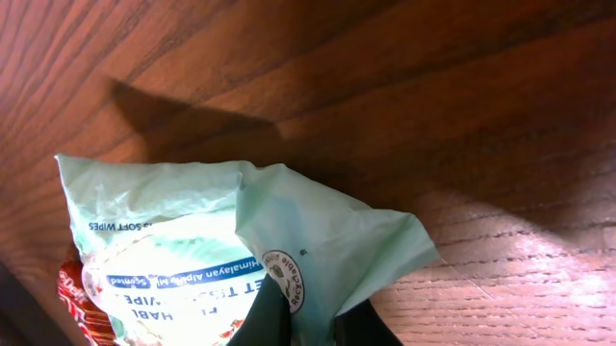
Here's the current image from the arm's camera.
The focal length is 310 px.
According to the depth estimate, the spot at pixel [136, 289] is 9.0 centimetres from the camera.
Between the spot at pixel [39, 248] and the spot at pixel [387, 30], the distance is 32.7 centimetres.
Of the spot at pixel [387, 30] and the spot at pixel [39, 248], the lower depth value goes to the spot at pixel [387, 30].
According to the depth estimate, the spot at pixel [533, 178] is 6.5 centimetres from the camera.
